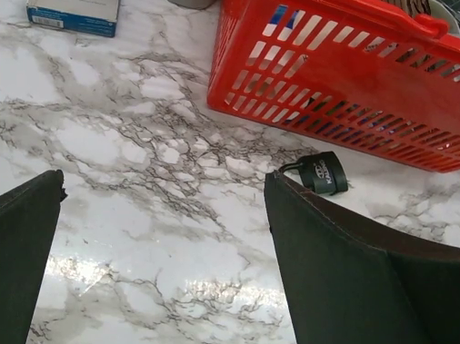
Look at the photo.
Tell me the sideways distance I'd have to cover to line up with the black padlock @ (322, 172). Right by 18.9 centimeters.
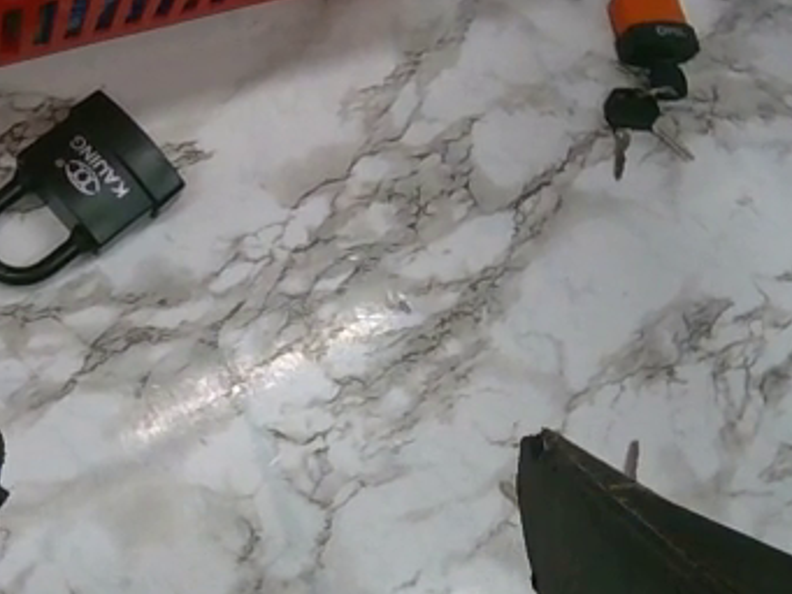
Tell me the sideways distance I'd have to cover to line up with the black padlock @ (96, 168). Left by 7.7 centimeters.
